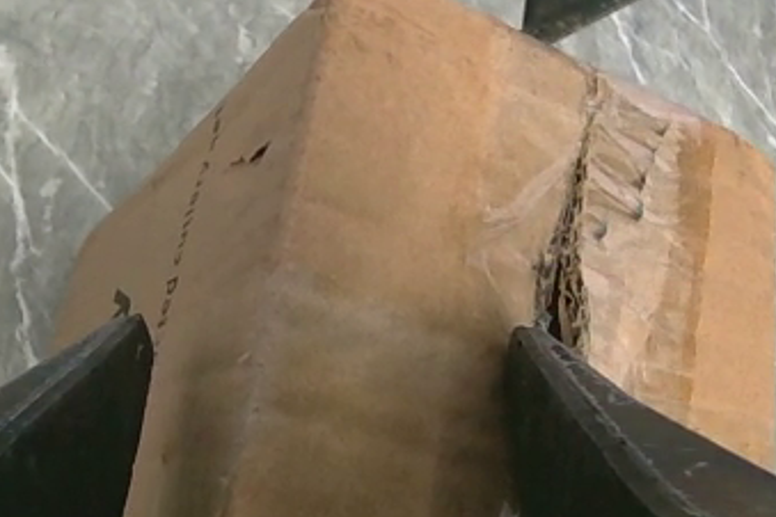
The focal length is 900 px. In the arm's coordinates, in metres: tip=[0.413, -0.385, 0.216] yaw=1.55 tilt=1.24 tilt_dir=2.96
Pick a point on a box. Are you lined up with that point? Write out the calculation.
Box: at (415, 184)
Where the gripper would land if it went straight down: (323, 343)
Gap right in the picture ≈ 0.007 m
Gap up in the picture ≈ 0.022 m
Picture right, in the arm's axes = (cos(yaw), sin(yaw)) = (cos(1.55), sin(1.55)) = (0.021, 1.000)
Picture up, in the arm's axes = (-sin(yaw), cos(yaw)) = (-1.000, 0.021)
Move = gap right * picture right + gap up * picture up = 0.007 * (0.021, 1.000) + 0.022 * (-1.000, 0.021) = (-0.022, 0.007) m
New position = tip + move = (0.413, -0.385) + (-0.022, 0.007) = (0.391, -0.378) m
Length of the move = sqrt((-0.022)^2 + 0.007^2) = 0.023 m
Lined up (within 0.02 m)? 0.023 >= 0.02, so no
